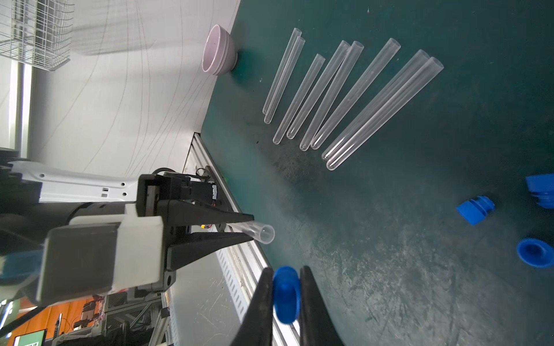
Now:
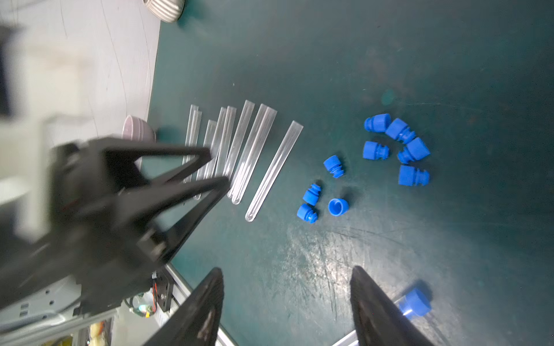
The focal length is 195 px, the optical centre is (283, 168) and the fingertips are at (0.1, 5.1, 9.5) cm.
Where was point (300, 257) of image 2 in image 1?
[411, 271]
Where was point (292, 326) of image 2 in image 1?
[369, 331]
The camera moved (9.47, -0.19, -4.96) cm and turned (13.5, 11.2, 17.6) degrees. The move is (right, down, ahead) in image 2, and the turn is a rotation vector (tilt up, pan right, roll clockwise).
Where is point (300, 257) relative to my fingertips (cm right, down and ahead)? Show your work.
In image 1: (411, 271)
Lens distortion: small
Corrected for the turn = (411, 271) rotated by (-13.5, -11.2, -17.6) degrees = (406, 279)
Shift in x = 406 - 300 = 106 px
Pixels from centre = 406 - 283 = 123 px
Depth = (focal length * move right - pixels from centre * move ahead) / shift = (195 * 9.47 - 123 * (-4.96)) / 106 = (1846.65 - (-610.08)) / 106 = 2456.73 / 106 = 23.2 cm
Right of the camera ~ 2.0 cm
Down from the camera ~ 9.9 cm
Offset = (right, down, depth) - fingertips = (2.0, 9.9, 23.2) - (0.1, 5.1, 9.5) = (1.9, 4.8, 13.7) cm
Between the fingers? no
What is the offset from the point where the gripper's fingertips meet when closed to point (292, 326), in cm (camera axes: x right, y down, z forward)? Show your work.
In image 1: (369, 331)
Lens distortion: small
Corrected for the turn = (369, 331) rotated by (-13.5, -11.2, -17.6) degrees = (399, 368)
Shift in x = 399 - 292 = 107 px
Pixels from centre = 399 - 283 = 116 px
Depth = (focal length * move right - pixels from centre * move ahead) / shift = (195 * 9.47 - 116 * (-4.96)) / 107 = (1846.65 - (-575.36)) / 107 = 2422.01 / 107 = 22.6 cm
Right of the camera ~ 1.0 cm
Down from the camera ~ 17.1 cm
Offset = (right, down, depth) - fingertips = (1.0, 17.1, 22.6) - (0.1, 5.1, 9.5) = (0.9, 12.0, 13.1) cm
Between the fingers? no
